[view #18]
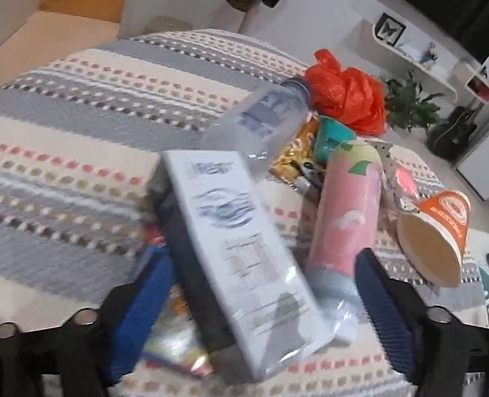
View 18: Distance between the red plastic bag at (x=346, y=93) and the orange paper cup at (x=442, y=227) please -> ~191 millimeters
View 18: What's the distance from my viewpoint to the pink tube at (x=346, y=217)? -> ~203 millimeters
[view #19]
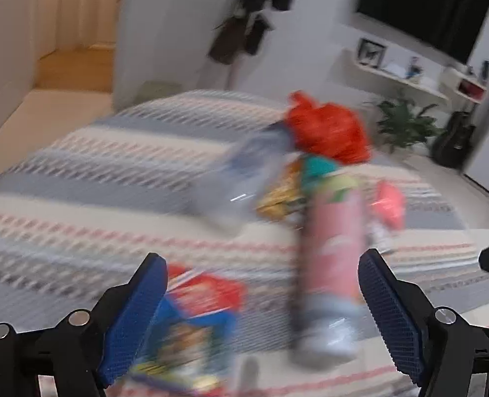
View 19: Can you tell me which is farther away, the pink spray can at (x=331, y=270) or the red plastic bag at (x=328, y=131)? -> The red plastic bag
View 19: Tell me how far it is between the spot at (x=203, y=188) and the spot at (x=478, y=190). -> ~2770 millimeters
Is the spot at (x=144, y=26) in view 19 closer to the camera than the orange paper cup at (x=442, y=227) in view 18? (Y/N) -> N
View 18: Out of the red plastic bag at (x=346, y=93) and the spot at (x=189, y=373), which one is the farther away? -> The red plastic bag at (x=346, y=93)
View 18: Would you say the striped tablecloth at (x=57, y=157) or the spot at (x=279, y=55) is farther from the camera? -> The spot at (x=279, y=55)
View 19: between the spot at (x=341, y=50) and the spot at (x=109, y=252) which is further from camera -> The spot at (x=341, y=50)
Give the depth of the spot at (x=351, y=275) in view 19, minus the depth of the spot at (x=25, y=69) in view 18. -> -969 millimeters
